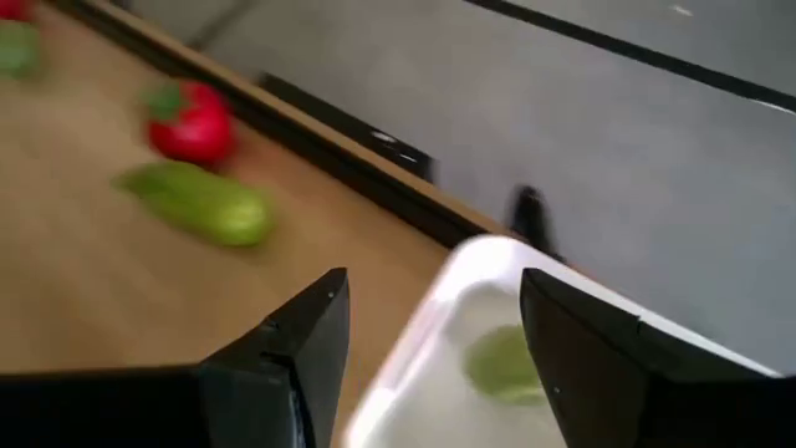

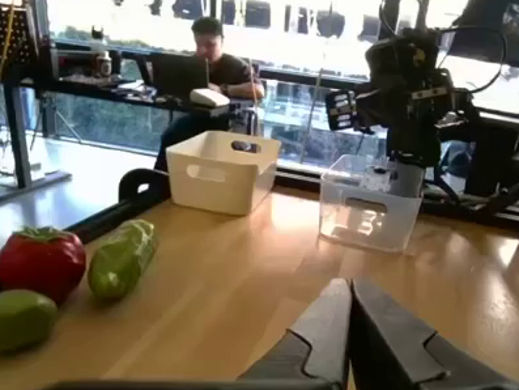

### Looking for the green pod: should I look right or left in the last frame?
Left

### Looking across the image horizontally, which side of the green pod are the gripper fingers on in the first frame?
Right

